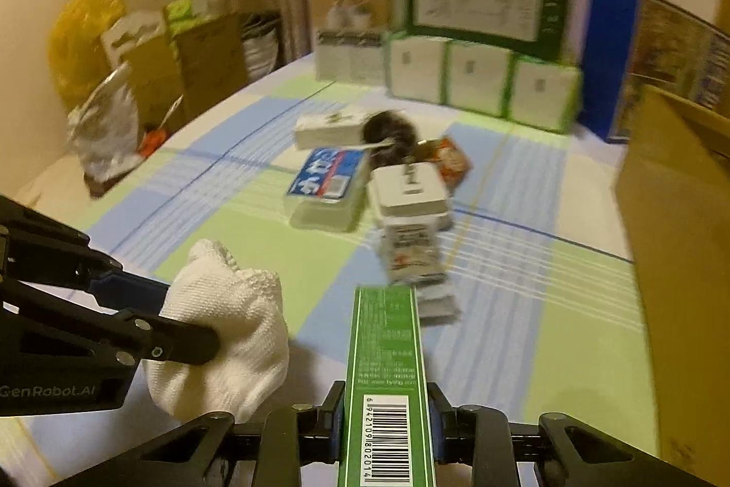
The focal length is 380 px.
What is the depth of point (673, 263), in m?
0.20
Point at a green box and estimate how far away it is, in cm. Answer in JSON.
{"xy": [389, 355], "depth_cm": 13.5}
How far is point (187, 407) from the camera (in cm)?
16.1
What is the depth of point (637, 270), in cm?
26.8
